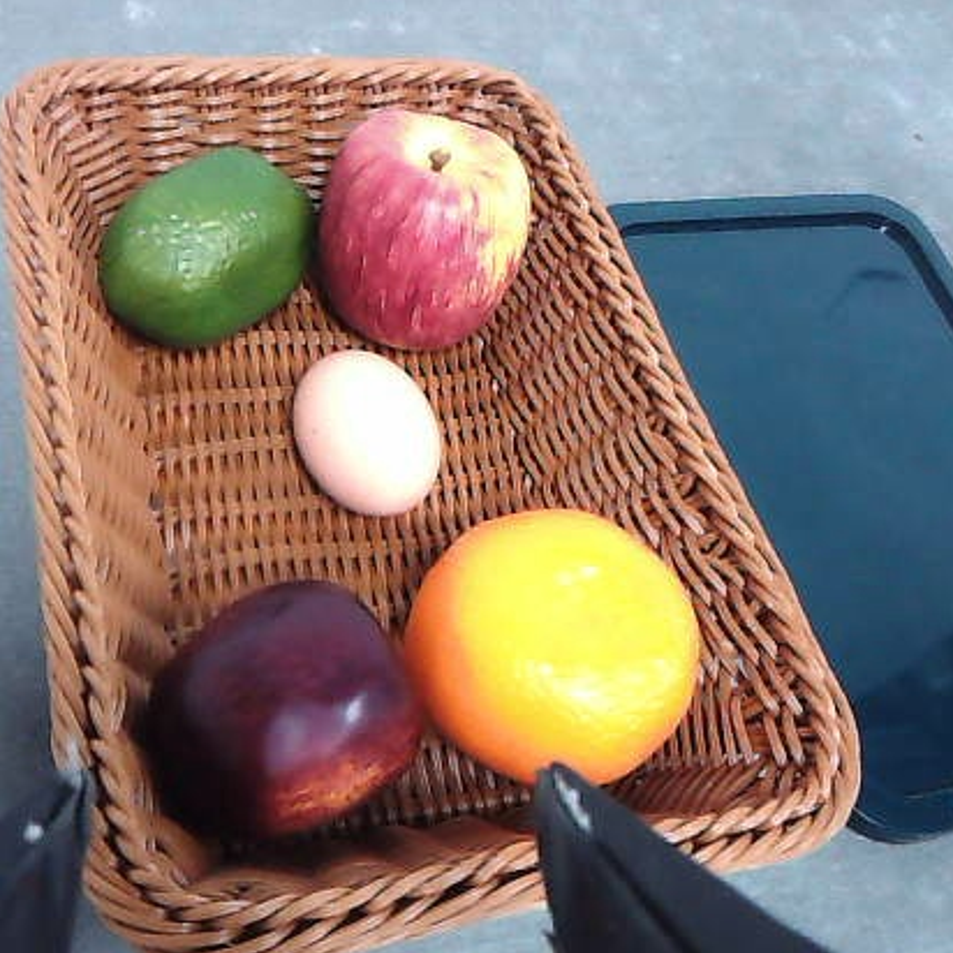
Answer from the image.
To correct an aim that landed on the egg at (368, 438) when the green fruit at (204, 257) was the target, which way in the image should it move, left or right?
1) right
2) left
2) left
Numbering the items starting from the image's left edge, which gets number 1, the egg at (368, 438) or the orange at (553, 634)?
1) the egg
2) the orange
1) the egg
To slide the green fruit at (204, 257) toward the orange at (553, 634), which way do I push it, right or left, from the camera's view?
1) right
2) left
1) right
